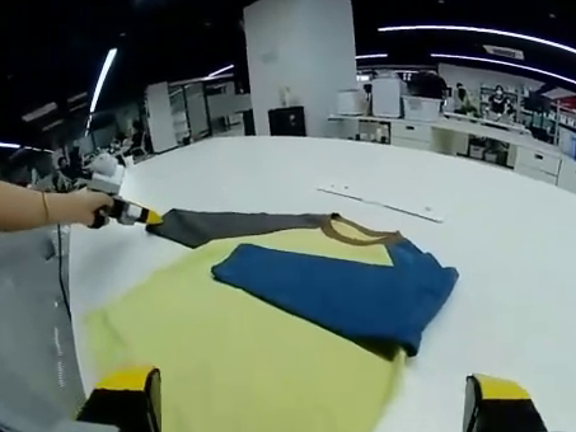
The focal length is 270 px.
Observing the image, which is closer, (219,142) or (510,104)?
(219,142)

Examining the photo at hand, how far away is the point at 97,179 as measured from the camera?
40.3 cm

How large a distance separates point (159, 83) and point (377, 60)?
537.6 cm

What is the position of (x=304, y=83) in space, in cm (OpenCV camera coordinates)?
(15.4, -145.4, 266.6)

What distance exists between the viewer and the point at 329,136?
298.3 cm

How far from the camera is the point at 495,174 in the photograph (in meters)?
0.667

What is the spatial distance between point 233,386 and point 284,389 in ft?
0.154

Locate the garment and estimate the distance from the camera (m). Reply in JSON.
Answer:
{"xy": [256, 397], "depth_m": 0.190}

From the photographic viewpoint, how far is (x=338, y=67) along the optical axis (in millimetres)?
2896

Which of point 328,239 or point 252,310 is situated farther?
point 328,239

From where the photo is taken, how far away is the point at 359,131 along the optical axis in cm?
304.1

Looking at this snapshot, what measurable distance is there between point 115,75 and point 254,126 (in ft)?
12.607

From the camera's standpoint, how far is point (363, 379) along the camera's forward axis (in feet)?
0.632

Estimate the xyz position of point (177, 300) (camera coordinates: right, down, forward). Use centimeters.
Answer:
(-14.7, 10.6, 31.8)

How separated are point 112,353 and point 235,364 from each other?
0.164 m

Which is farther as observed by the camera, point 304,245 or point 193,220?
point 193,220

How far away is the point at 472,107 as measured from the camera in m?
3.961

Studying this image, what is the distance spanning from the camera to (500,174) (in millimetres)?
673
